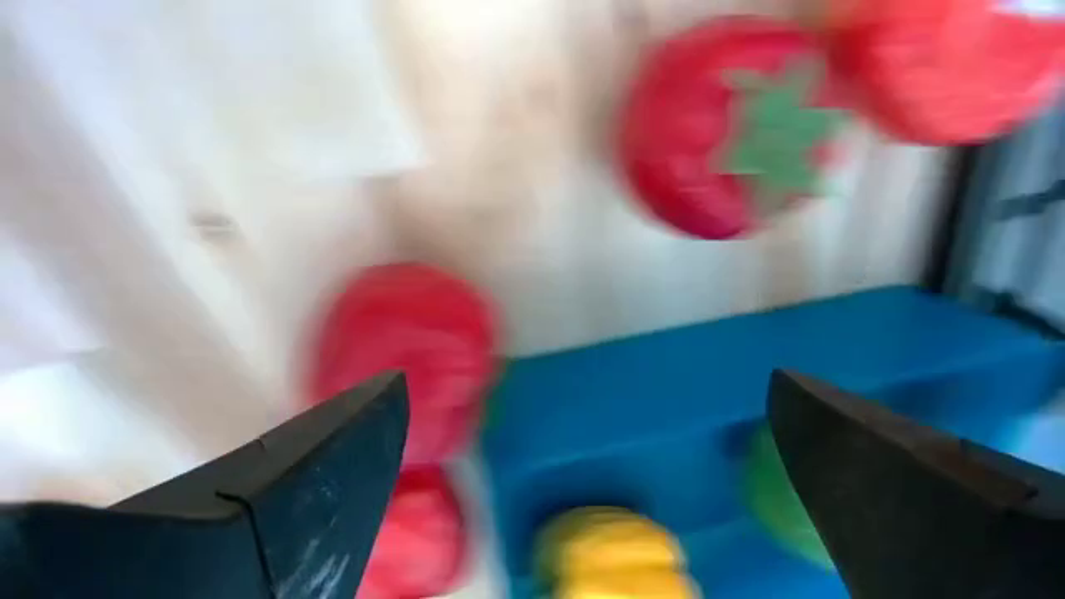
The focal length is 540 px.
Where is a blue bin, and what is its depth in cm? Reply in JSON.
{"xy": [626, 416], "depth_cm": 19.8}
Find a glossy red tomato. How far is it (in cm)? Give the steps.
Position in the image: (408, 318)
Opposite edges: (325, 318), (481, 396)
Apparent size = sqrt((481 - 325)^2 + (396 - 318)^2) = 174 px
Real size: about 5.8 cm
Distance from the camera = focal length * real size / apparent size = 540 * 5.8 / 174 = 18.0 cm
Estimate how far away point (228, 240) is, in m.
0.182
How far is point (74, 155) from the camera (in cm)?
15.8
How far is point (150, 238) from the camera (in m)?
0.175
